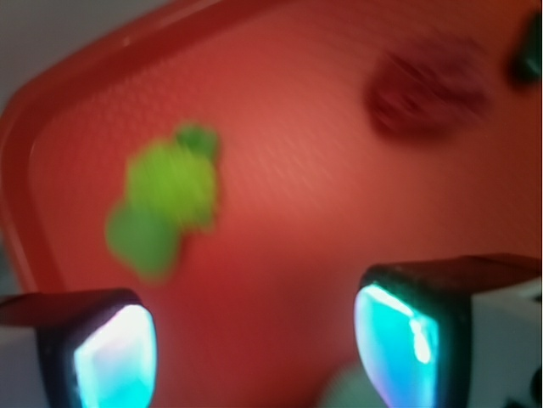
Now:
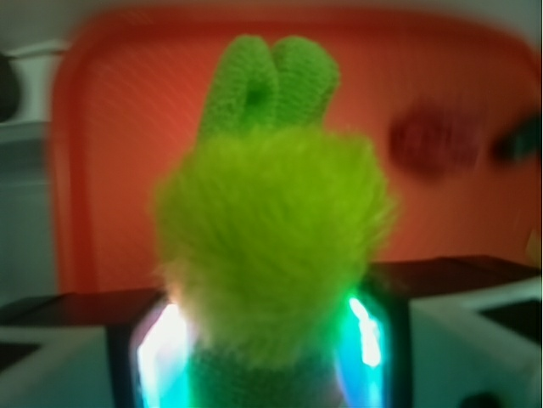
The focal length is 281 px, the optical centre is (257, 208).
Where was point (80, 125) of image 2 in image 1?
[35, 212]
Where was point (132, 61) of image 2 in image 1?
[62, 122]
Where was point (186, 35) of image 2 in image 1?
[105, 69]
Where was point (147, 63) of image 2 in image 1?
[77, 118]
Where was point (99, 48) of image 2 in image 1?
[24, 123]
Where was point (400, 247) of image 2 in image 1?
[451, 241]
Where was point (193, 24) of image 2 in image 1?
[106, 54]
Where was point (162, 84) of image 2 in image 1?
[100, 137]
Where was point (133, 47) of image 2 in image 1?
[57, 106]
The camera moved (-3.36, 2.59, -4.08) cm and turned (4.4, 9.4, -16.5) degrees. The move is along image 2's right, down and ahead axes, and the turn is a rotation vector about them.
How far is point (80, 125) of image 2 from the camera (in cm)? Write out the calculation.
In image 1: (35, 212)
Lens distortion: too large to triangulate
Depth ≈ 16.9 cm
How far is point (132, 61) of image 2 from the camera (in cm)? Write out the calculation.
In image 1: (62, 122)
Lens distortion: too large to triangulate
Depth ≈ 17.4 cm
